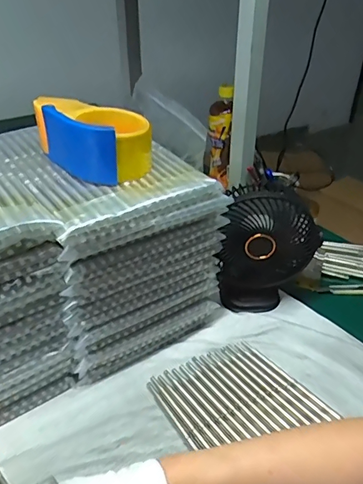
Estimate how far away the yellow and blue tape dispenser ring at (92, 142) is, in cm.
49.0
